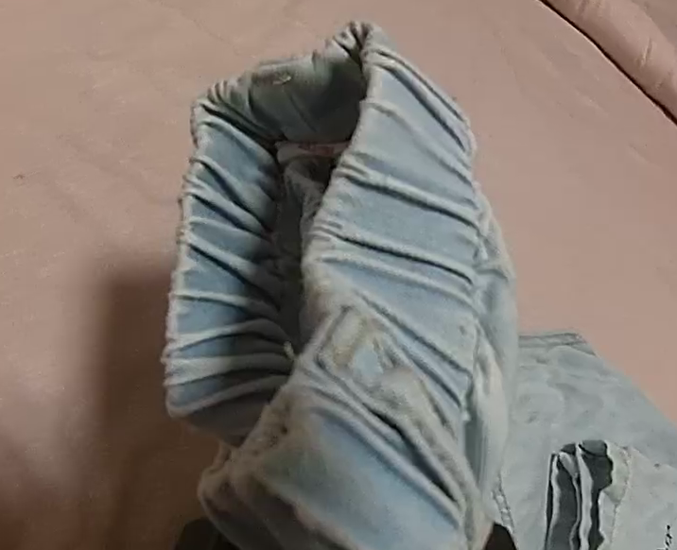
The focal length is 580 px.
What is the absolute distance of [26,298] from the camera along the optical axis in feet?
0.552

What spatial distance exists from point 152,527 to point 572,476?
17.2 centimetres

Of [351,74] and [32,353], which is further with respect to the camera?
[32,353]

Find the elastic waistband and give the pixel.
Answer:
(353, 296)

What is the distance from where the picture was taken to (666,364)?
1.109 ft

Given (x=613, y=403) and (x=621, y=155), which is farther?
(x=621, y=155)

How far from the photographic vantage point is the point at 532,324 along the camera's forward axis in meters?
0.283

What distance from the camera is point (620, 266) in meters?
0.366

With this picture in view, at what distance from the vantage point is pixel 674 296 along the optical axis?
0.394 metres

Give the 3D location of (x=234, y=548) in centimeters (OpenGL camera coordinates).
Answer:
(-1.6, -4.1, -8.1)

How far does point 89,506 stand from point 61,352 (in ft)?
0.158

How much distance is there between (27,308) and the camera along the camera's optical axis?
0.167 meters

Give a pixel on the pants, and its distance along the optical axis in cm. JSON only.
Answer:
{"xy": [617, 495], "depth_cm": 21.6}

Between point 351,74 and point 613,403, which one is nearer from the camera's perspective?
point 351,74

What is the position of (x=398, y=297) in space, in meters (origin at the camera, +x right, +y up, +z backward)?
(0.009, -0.003, -0.087)

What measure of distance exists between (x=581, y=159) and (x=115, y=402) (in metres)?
0.384

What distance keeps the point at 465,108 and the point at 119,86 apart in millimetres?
223

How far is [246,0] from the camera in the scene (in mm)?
313

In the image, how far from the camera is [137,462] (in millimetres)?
160
